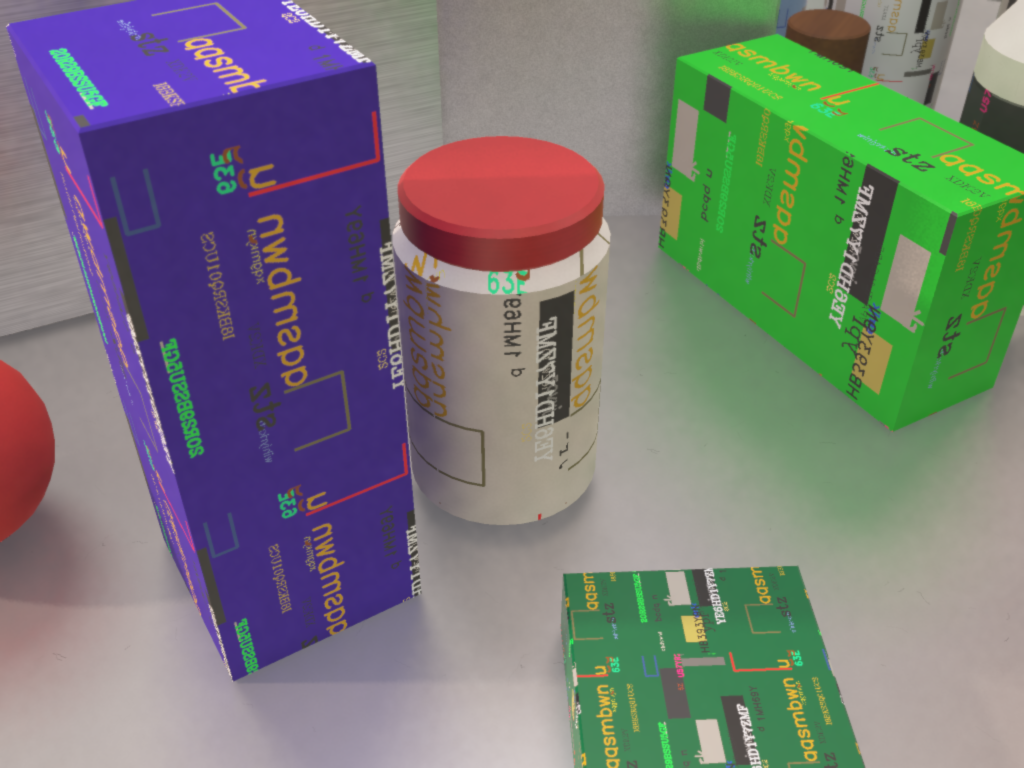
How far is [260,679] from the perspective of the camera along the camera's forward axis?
34.0cm

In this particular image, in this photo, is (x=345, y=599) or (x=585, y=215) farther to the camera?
(x=345, y=599)

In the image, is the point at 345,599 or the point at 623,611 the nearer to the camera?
the point at 623,611

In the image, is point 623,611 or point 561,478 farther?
point 561,478

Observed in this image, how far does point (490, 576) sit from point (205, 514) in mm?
116

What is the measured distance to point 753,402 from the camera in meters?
0.45

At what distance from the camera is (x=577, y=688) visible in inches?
11.93

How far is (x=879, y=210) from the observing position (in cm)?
40.0

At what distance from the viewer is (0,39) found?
412mm

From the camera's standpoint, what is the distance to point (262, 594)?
0.32m

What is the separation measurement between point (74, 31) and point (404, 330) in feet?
0.45

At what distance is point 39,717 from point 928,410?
0.35 metres

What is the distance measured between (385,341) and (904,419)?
0.790 ft

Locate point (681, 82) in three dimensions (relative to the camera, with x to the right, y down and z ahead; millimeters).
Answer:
(78, -139, 484)

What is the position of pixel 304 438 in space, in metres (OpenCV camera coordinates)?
(-0.059, 0.015, 0.298)

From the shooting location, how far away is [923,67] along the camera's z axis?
0.58m

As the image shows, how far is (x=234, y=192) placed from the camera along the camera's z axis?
0.24 metres
